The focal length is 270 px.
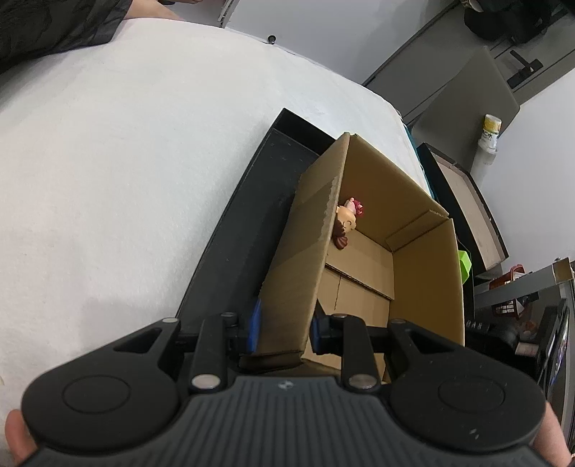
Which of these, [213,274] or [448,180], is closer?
[213,274]

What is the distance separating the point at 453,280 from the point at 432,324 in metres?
0.04

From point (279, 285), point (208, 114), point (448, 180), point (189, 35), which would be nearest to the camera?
point (279, 285)

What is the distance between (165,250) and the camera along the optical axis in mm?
198

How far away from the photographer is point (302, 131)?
32.0 centimetres

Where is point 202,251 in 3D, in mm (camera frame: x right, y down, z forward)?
(-67, 9, 213)

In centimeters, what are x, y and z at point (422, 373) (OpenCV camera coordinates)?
(3.7, 3.5, 5.8)

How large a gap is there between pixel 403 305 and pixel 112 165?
0.31 m

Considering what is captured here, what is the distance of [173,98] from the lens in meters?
0.26

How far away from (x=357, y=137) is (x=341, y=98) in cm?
28.8

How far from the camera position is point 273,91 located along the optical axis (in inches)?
13.90

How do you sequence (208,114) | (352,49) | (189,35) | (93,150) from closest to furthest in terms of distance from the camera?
(93,150), (208,114), (189,35), (352,49)

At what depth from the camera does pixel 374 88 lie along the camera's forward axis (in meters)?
1.36

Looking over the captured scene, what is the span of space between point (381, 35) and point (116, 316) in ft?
5.39

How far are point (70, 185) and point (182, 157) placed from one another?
0.11 metres

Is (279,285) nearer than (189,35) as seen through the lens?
Yes

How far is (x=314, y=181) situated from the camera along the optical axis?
212mm

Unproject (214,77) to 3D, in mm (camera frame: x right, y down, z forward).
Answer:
(-96, -221, 306)

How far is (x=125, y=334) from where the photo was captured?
6.19 inches

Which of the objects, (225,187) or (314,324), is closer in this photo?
(314,324)

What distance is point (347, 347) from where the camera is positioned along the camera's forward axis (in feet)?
0.26

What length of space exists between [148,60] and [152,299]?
30.6 centimetres

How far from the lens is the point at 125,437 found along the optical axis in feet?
0.12
